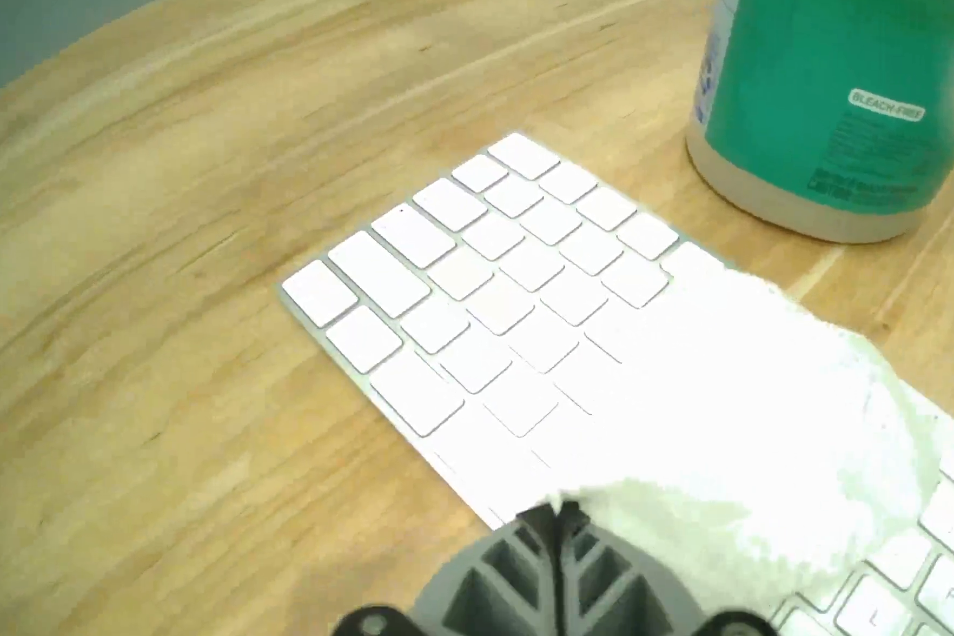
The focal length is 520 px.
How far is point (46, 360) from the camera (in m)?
0.158
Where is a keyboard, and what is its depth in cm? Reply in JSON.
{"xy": [525, 349], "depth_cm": 15.6}
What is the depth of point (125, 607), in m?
0.118
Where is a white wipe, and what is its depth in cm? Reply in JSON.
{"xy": [765, 450], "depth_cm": 12.9}
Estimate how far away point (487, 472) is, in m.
0.137
